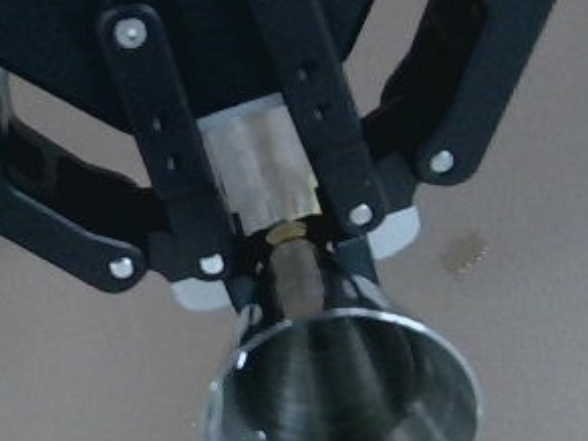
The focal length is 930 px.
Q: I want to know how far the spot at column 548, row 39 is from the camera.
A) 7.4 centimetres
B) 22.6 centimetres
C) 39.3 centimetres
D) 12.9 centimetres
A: C) 39.3 centimetres
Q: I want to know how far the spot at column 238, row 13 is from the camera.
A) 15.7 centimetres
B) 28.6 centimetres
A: A) 15.7 centimetres
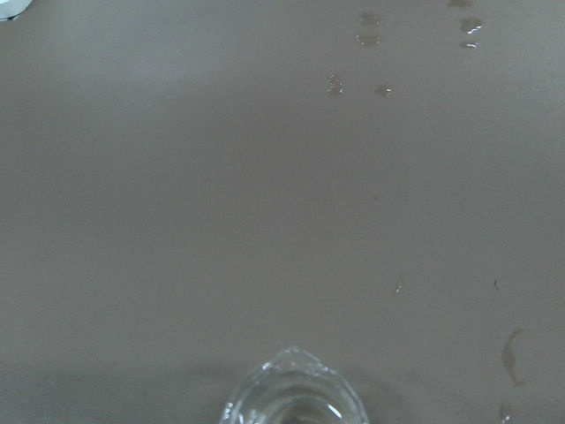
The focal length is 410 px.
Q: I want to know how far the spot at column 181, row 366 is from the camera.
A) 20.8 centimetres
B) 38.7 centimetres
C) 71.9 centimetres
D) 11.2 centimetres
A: A) 20.8 centimetres
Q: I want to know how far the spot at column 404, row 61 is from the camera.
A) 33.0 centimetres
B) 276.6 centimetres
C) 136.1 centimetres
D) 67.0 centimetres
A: A) 33.0 centimetres
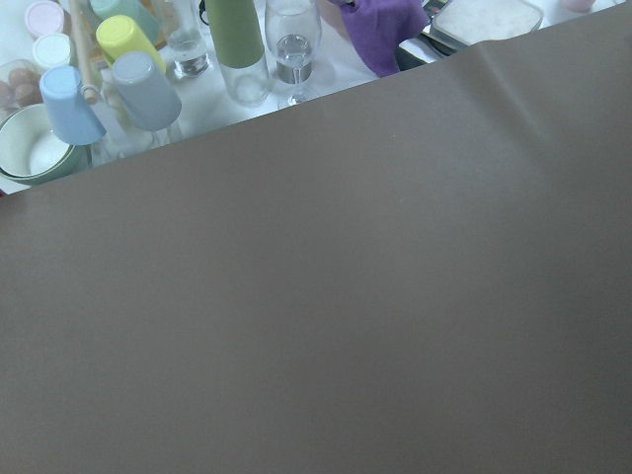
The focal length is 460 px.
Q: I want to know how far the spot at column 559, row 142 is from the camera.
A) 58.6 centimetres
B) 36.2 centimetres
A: A) 58.6 centimetres
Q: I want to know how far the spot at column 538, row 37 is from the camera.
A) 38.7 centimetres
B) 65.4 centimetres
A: B) 65.4 centimetres
